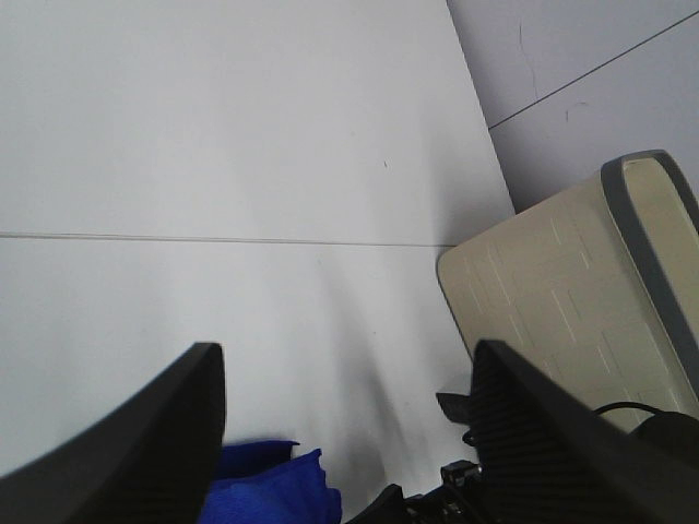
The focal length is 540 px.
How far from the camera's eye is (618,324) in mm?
457

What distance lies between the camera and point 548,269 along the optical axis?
494 mm

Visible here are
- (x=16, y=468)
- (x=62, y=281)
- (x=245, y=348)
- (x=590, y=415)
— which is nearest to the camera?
(x=590, y=415)

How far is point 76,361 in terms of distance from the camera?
1.039 feet

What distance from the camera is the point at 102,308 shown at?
33.7 cm

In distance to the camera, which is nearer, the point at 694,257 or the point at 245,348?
the point at 245,348

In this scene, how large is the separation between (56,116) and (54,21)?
3.05 inches

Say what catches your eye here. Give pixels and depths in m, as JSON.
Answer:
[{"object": "towel", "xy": [273, 480], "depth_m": 0.335}]

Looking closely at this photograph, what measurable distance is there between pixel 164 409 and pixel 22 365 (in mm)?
261

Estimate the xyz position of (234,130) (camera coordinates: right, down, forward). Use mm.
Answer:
(-96, -92, 460)

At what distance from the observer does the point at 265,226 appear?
0.448 meters

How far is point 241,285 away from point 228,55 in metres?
0.216

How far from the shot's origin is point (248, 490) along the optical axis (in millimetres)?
315

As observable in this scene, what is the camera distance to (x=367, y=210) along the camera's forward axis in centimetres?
54.7

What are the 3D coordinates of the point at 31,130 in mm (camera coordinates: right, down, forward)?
(-200, -68, 345)

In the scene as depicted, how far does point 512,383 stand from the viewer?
3.81 inches

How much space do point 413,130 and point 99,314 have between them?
1.442 feet

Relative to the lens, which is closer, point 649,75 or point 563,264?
point 563,264
